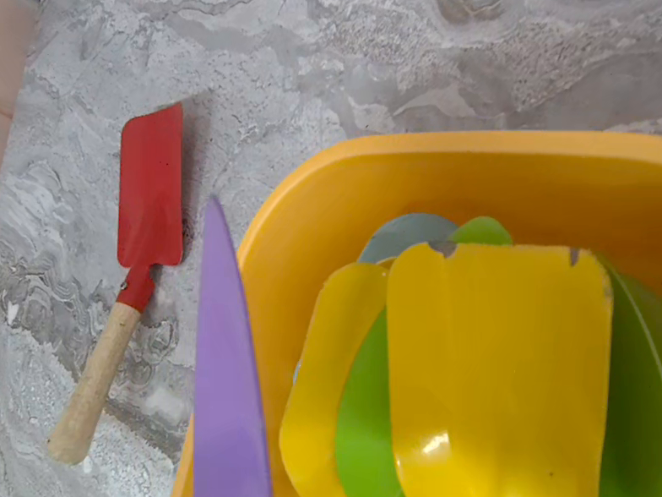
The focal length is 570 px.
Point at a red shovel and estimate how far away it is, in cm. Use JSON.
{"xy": [152, 137], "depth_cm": 35.1}
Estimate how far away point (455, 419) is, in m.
0.149
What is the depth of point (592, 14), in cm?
20.2
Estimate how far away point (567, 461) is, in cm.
13.0
